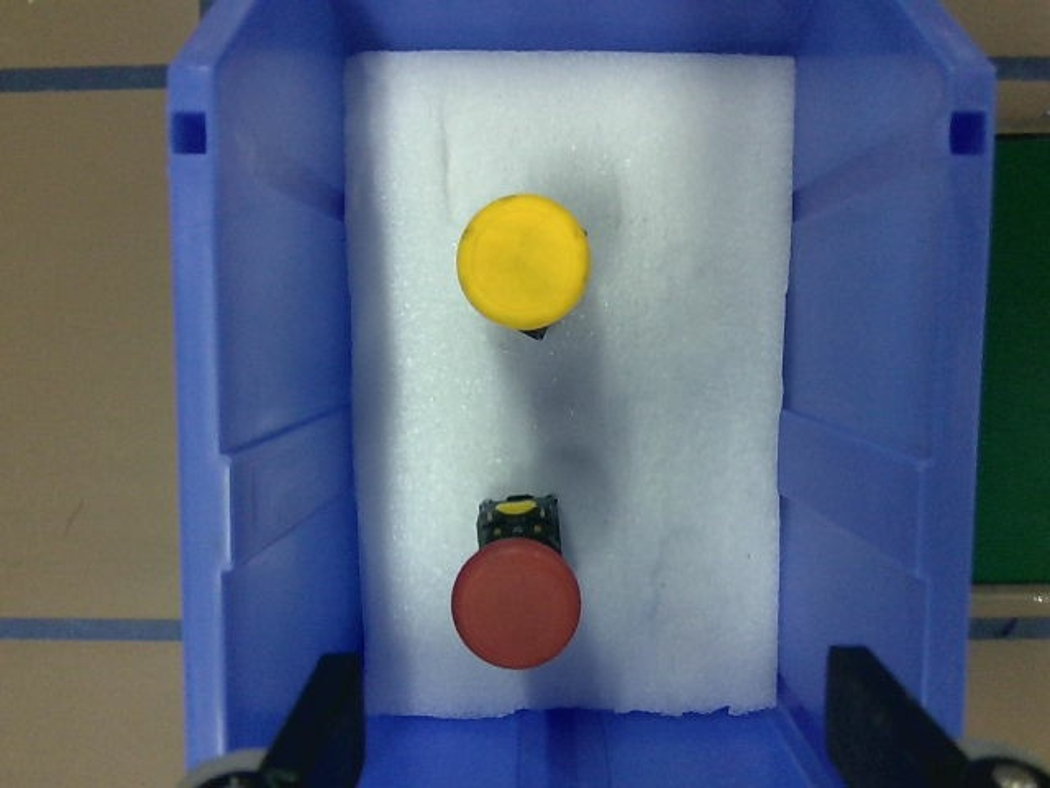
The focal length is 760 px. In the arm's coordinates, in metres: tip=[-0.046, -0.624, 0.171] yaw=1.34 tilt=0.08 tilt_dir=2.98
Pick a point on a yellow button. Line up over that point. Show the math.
Yellow button: at (522, 258)
Spot straight below the gripper: (574, 582)
Gap right in the picture: about -0.013 m
Gap up in the picture: about 0.096 m
Picture right, in the arm's axes = (cos(yaw), sin(yaw)) = (cos(1.34), sin(1.34)) = (0.229, 0.973)
Picture up, in the arm's axes = (-sin(yaw), cos(yaw)) = (-0.973, 0.229)
Move = gap right * picture right + gap up * picture up = -0.013 * (0.229, 0.973) + 0.096 * (-0.973, 0.229) = (-0.096, 0.009) m
Target = tip + move = (-0.046, -0.624) + (-0.096, 0.009) = (-0.142, -0.615) m
Distance to move = sqrt((-0.096)^2 + 0.009^2) = 0.096 m
Lined up before moving (within 0.02 m)? 0.096 >= 0.02, so no
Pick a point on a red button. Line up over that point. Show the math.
Red button: at (515, 591)
Spot straight below the gripper: (574, 582)
Gap right in the picture: about -0.017 m
Gap up in the picture: about -0.002 m
Picture right, in the arm's axes = (cos(yaw), sin(yaw)) = (cos(1.34), sin(1.34)) = (0.229, 0.973)
Picture up, in the arm's axes = (-sin(yaw), cos(yaw)) = (-0.973, 0.229)
Move = gap right * picture right + gap up * picture up = -0.017 * (0.229, 0.973) + (-0.002) * (-0.973, 0.229) = (-0.002, -0.017) m
Target = tip + move = (-0.046, -0.624) + (-0.002, -0.017) = (-0.048, -0.641) m
Distance to move = sqrt((-0.002)^2 + (-0.017)^2) = 0.017 m
Lined up before moving (within 0.02 m)? 0.017 < 0.02, so yes
